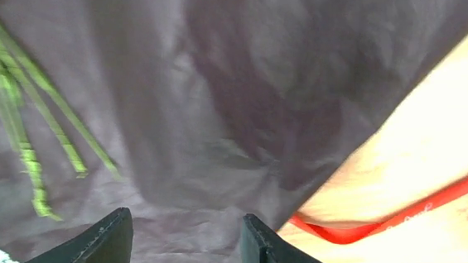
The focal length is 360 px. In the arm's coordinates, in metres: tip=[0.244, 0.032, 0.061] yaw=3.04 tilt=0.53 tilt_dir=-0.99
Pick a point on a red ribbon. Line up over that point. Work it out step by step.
Red ribbon: at (433, 200)
Spot straight below the gripper: (221, 167)
Gap right in the image ≈ 0.100 m
Gap up in the image ≈ 0.000 m
Image right, in the arm's axes = (cos(yaw), sin(yaw)) = (cos(3.04), sin(3.04)) = (-0.995, 0.101)
Image up, in the arm's axes = (-sin(yaw), cos(yaw)) = (-0.101, -0.995)
Move = gap right × image right + gap up × image up = 0.100 × (-0.995, 0.101) + 0.000 × (-0.101, -0.995) = (-0.100, 0.010) m
Goal = tip + move = (0.244, 0.032) + (-0.100, 0.010) = (0.144, 0.042) m
Distance to move = √((-0.100)² + 0.010²) = 0.100 m
Lined up to begin with (within 0.02 m)? 0.100 ≥ 0.02, so no
